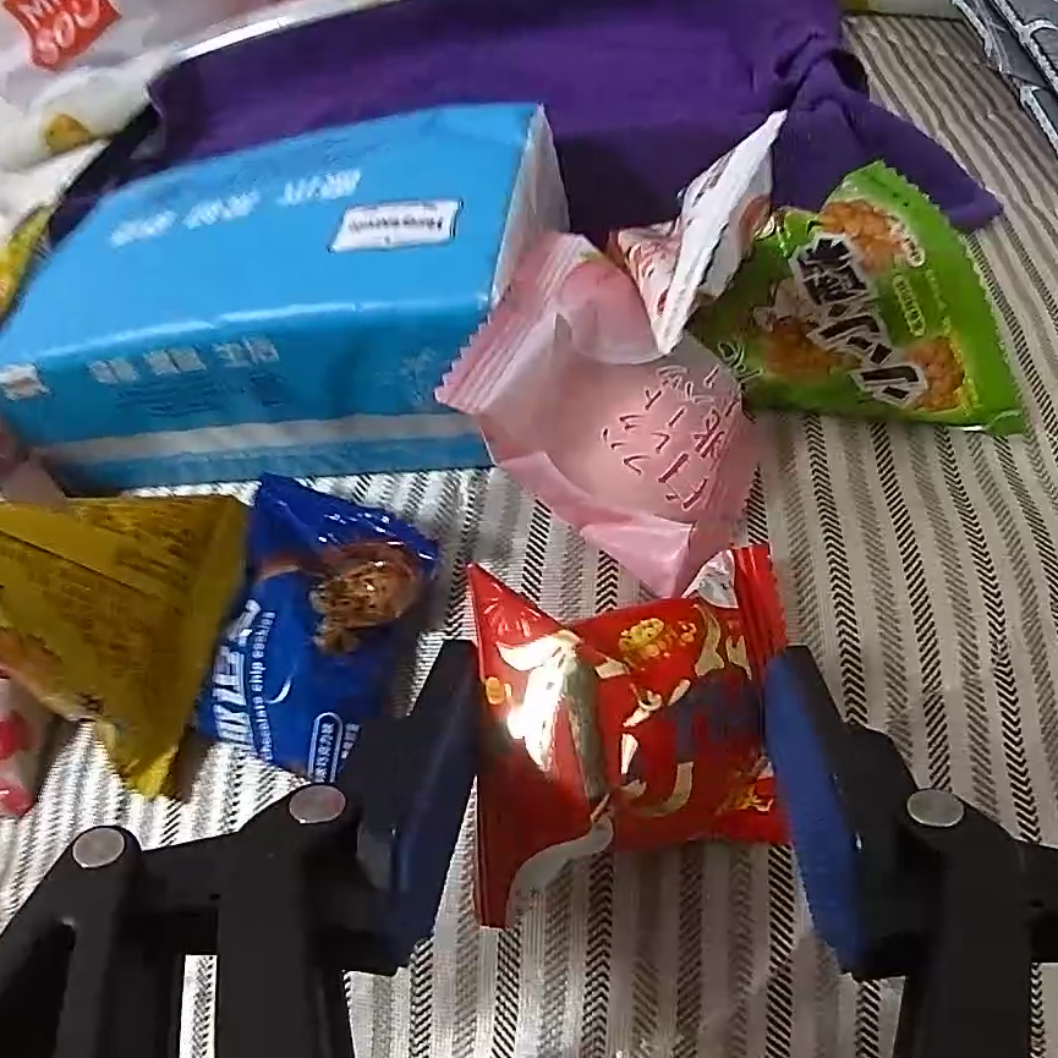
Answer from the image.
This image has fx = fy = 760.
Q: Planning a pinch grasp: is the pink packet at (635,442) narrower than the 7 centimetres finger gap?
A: Yes
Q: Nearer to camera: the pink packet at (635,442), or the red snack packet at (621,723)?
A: The red snack packet
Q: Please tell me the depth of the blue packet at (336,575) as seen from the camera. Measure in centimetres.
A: About 14.5 centimetres
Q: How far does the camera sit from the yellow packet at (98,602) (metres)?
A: About 0.119 metres
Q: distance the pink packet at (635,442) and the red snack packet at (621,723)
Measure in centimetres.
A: About 5.8 centimetres
